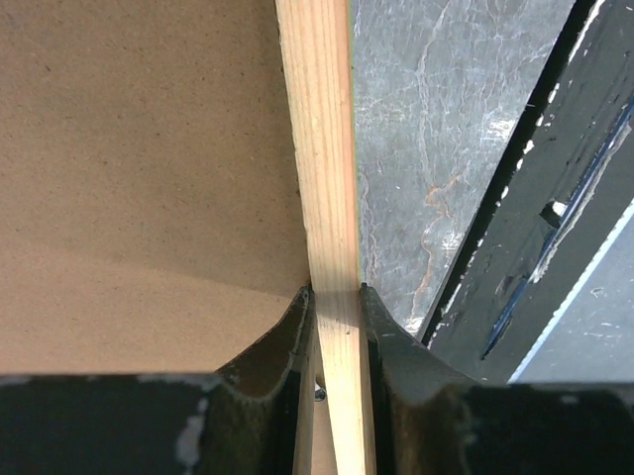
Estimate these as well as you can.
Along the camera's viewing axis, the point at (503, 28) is 21 cm out.
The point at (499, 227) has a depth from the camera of 29 cm.
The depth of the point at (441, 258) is 30 cm.
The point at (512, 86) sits 23 cm from the camera.
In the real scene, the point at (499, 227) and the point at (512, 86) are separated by 10 cm, point to point.
